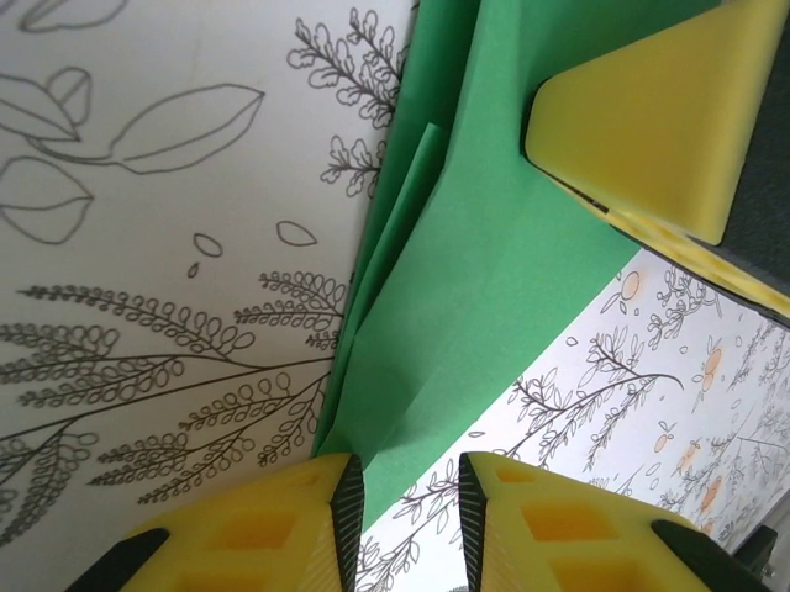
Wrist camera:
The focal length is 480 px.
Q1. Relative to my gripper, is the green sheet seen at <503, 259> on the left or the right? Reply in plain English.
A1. The green sheet seen at <503, 259> lies to the gripper's right.

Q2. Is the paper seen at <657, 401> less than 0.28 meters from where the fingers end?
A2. Yes.

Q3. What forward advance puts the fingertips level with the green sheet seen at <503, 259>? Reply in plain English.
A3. The forward distance from the fingertips along the gripper's axis to the green sheet seen at <503, 259> is 2.6 centimeters.

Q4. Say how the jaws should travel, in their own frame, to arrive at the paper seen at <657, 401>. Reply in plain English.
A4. The TCP reaches the paper seen at <657, 401> after a tool-frame translation of 9.4 centimeters right, 4.1 centimeters down and 7.4 centimeters forward.

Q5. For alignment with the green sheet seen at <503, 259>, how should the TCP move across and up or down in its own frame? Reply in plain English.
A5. To center the green sheet seen at <503, 259> on the tool axis, the gripper moves 2.0 centimeters right and 3.4 centimeters up.

